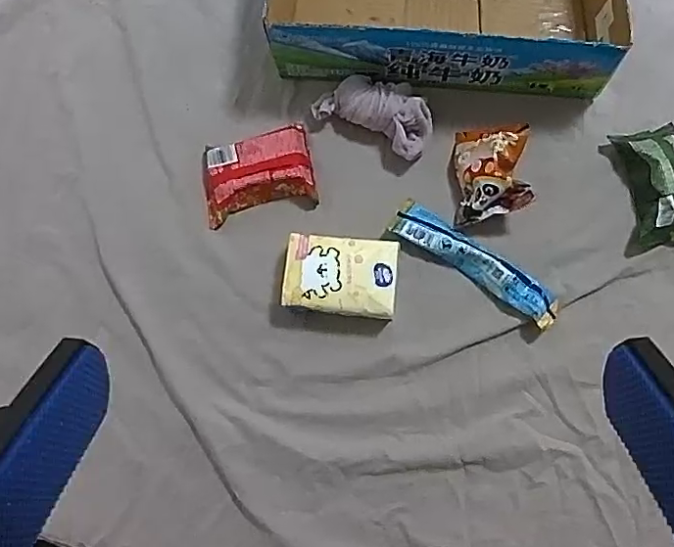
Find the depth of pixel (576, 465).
About 42.8 cm.

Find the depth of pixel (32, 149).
About 48.9 cm.

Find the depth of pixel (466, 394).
About 44.3 cm.

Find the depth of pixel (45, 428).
About 9.7 cm.

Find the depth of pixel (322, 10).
About 51.1 cm.

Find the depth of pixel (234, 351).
About 45.3 cm.

